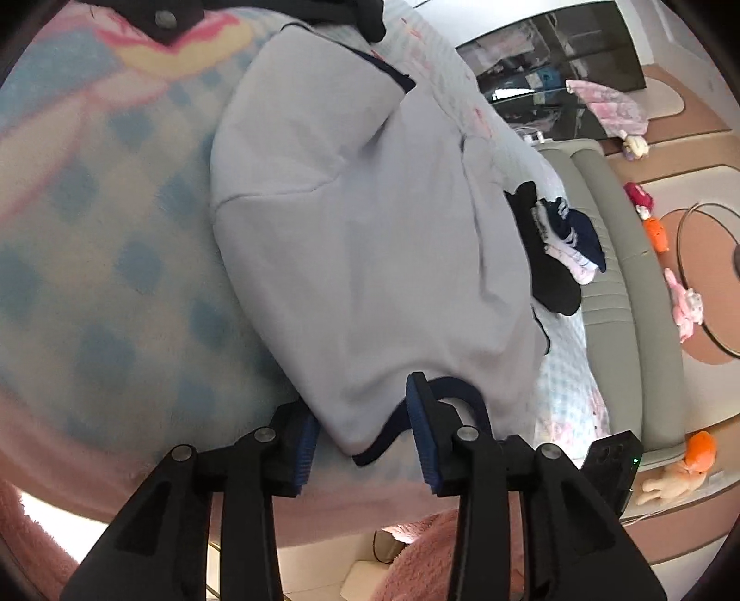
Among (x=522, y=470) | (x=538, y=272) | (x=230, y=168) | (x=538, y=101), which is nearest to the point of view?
(x=522, y=470)

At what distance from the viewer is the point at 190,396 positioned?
79 millimetres

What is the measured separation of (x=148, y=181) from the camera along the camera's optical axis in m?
0.068

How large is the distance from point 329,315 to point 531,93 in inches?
93.38

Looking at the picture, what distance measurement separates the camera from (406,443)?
0.502 ft

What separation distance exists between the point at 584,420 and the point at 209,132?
2.273 feet

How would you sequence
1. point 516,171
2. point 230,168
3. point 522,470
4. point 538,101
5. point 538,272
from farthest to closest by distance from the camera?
point 538,101
point 516,171
point 538,272
point 230,168
point 522,470

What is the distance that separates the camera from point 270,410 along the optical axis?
0.334 ft

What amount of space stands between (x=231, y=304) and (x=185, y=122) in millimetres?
81

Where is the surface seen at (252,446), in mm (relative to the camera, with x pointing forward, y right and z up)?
(68, -31, -38)

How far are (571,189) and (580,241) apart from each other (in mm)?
869

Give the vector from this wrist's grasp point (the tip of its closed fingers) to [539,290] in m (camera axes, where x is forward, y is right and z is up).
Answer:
(0.384, 0.370, 0.072)

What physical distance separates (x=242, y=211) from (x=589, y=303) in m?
1.099

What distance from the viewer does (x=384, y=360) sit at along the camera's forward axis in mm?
137

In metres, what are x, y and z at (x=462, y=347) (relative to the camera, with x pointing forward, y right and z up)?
(0.187, 0.068, -0.027)

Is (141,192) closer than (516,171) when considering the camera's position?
Yes

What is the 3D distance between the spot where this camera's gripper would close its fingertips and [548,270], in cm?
52.7

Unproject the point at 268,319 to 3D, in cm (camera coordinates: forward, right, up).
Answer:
(9.7, -3.4, -0.4)

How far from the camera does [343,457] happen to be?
12.1 centimetres

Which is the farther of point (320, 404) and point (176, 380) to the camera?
point (320, 404)

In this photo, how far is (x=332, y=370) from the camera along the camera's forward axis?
0.111 m

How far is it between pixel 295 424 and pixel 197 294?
0.182ft

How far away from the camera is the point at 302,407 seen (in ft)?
0.321

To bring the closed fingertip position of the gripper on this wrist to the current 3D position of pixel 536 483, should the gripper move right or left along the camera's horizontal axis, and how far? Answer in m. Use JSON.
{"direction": "right", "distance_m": 0.046}

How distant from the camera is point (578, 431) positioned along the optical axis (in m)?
0.410

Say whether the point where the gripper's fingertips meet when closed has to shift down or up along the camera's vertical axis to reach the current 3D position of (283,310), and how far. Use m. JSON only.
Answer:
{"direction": "up", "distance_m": 0.034}

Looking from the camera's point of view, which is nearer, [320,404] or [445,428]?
[445,428]
